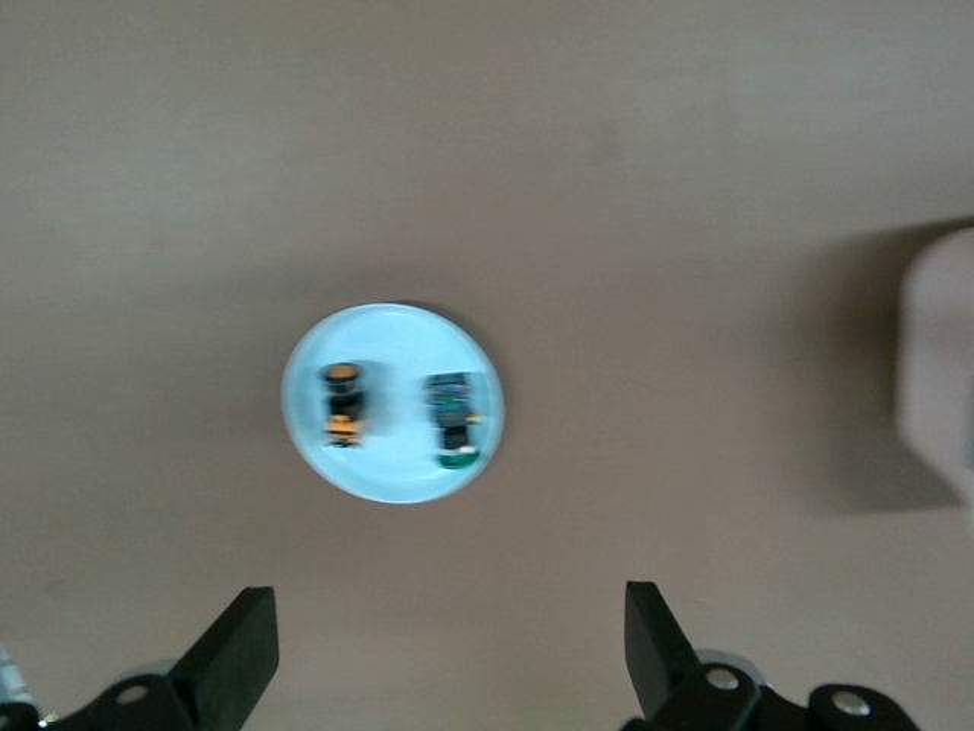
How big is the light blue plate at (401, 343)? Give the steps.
True span ≈ 19.2 cm
Edge pixels: (282, 403), (502, 403)
Apparent span = 502 - 282 = 220 px
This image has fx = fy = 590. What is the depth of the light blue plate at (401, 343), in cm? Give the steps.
Depth = focal length * true span / apparent span = 590 * 19.2 / 220 = 51.5 cm
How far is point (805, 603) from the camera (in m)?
0.565
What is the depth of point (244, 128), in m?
0.460
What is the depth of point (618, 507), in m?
0.544
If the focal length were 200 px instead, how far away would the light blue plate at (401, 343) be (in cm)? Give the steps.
Depth = focal length * true span / apparent span = 200 * 19.2 / 220 = 17.5 cm
